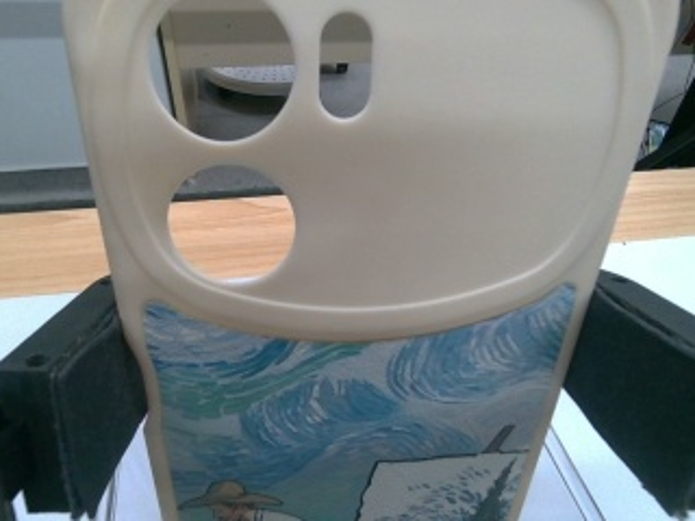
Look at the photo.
From the lens, the cream phone case at x=368, y=248 is about 68 mm away.
The distance separating the spot at pixel x=511, y=320 and the cream phone case at x=368, y=248 is roughly 27 mm.
Looking at the spot at pixel x=656, y=161 and the spot at pixel x=459, y=443, the one further back is the spot at pixel x=656, y=161.
The distance between the lens and the spot at pixel x=161, y=242 is 65 mm.
Taking depth into account, the spot at pixel x=9, y=64 and the spot at pixel x=329, y=196 are 1277 mm apart.
From the spot at pixel x=161, y=242 to the spot at pixel x=656, y=161 it is 1471 mm.
From the viewpoint of this photo, the spot at pixel x=511, y=320 is 76 mm away.
